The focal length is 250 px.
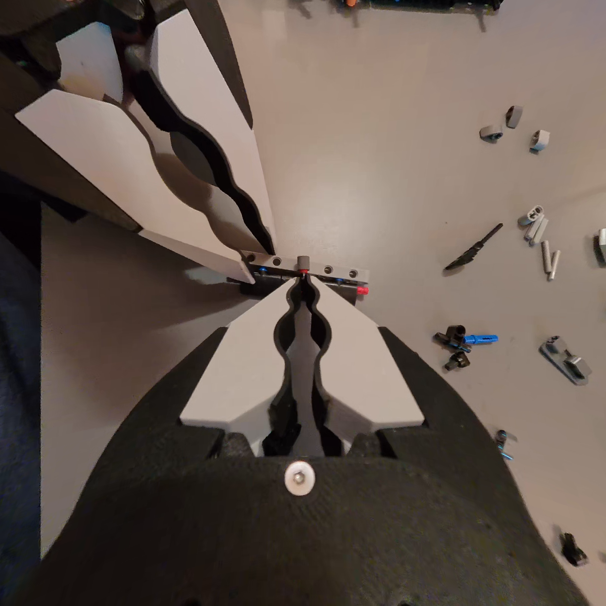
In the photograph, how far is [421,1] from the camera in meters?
0.214

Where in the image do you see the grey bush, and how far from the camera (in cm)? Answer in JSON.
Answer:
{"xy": [303, 262], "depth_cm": 15.2}

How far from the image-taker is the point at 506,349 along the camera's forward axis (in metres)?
0.173

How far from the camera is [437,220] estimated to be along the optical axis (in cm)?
18.4

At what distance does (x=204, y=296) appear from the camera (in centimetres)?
15.6

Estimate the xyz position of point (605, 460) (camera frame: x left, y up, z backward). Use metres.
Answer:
(-0.199, -0.104, -0.167)

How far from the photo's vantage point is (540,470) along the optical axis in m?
0.162

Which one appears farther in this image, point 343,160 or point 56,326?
point 343,160

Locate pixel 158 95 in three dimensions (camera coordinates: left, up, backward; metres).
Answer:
(0.052, 0.075, -0.092)

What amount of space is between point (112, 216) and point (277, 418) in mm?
90

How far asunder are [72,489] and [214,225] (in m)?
0.162

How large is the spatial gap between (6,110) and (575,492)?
32.1 centimetres

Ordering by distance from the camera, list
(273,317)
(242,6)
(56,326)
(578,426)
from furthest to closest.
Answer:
(242,6)
(578,426)
(56,326)
(273,317)

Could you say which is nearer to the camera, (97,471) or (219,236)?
(97,471)

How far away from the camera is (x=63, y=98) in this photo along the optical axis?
0.075 metres

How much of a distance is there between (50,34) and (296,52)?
0.183 meters

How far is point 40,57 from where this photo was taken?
7.0 cm

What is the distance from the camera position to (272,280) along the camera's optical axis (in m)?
0.158
